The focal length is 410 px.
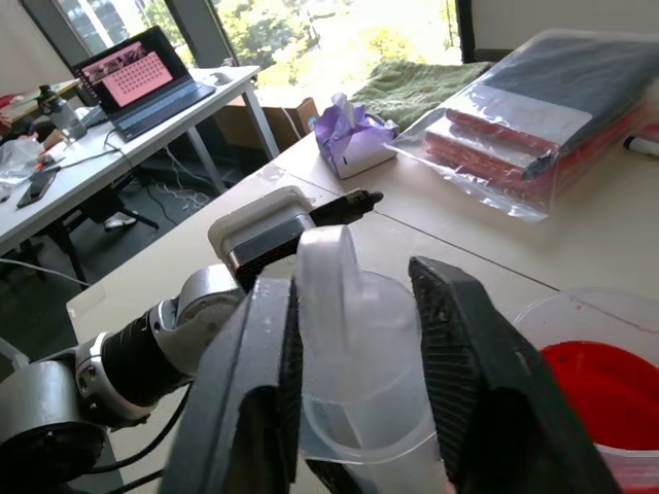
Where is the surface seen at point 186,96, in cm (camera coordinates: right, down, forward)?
(-42.1, -46.3, 123.8)

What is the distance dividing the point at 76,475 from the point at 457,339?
0.28 metres

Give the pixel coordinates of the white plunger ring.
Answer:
(327,270)

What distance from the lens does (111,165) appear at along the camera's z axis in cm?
103.7

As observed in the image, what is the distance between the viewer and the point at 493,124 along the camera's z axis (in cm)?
44.5

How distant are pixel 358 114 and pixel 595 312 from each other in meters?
0.40

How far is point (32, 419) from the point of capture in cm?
23.0

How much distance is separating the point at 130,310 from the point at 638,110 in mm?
644

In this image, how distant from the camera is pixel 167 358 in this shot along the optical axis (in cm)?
24.9

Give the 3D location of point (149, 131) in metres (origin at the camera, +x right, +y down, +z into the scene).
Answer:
(-0.488, -0.326, 1.131)

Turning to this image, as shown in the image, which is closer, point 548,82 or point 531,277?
point 531,277

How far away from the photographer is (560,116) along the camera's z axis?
0.42m

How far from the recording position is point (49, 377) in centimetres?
25.0

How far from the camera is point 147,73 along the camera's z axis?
1243mm

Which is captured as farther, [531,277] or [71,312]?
[71,312]

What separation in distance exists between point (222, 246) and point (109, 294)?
1.582 ft

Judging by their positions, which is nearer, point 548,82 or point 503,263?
point 503,263

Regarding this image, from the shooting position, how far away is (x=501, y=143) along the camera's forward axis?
0.44 m
